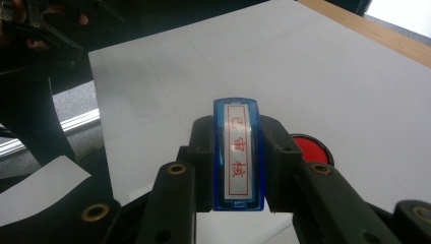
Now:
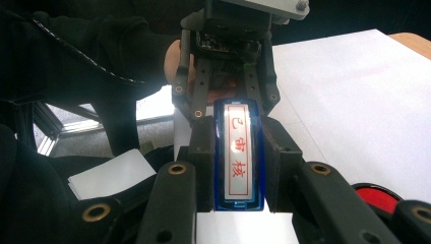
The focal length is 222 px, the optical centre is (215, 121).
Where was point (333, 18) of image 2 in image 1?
out of view
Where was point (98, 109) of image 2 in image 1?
[9, 120]
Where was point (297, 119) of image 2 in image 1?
[226, 89]
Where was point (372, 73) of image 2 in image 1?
[287, 36]
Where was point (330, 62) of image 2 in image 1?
[251, 31]
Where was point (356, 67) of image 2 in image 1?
[273, 32]
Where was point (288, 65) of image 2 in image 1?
[212, 39]
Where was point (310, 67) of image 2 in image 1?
[233, 38]
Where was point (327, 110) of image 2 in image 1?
[252, 76]
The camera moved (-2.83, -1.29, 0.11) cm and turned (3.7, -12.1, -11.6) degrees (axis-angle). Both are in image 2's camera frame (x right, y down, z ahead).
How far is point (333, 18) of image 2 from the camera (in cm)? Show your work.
In image 1: out of view, so can't triangulate
Depth by eye ≈ 106.8 cm
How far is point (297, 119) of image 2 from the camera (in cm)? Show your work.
In image 1: (226, 89)
Lens distortion: small
With the camera's turn undone = (226, 89) rotated by (-3.7, 12.1, 11.6) degrees = (279, 110)
Disparity in x = 279 - 297 = -18 px
Pixels from centre = 279 - 215 = 64 px
Depth = (focal length * move right - pixels from centre * move ahead) / disparity = (222 * (-2.83) - 64 * 0.11) / (-18) = (-628.26 - 7.04) / (-18) = -635.3 / (-18) = 35.3 cm
